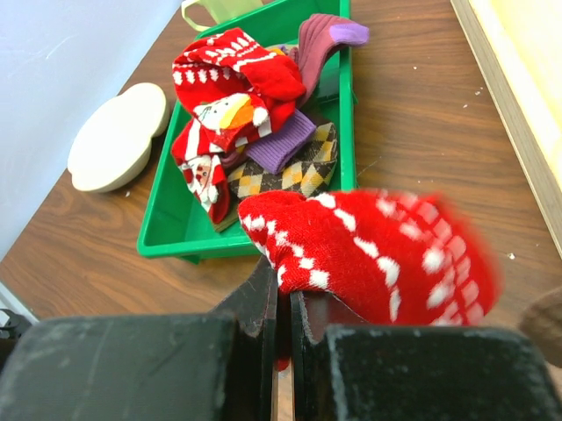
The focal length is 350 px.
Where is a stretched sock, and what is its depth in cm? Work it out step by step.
Pixel: (272, 153)
Endpoints: (259, 164), (302, 114)
Apparent size = √((302 − 259)² + (164 − 114)²) = 66 px
Actual size ≈ 7.1 cm
Depth = focal length × actual size ÷ apparent size = 350 × 7.1 ÷ 66 = 37.7 cm
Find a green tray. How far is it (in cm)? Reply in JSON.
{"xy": [176, 228], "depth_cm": 42.9}
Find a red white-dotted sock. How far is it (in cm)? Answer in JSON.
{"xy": [395, 254], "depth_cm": 11.8}
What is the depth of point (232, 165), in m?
0.387
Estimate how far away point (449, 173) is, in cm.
33.3
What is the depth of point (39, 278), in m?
0.541
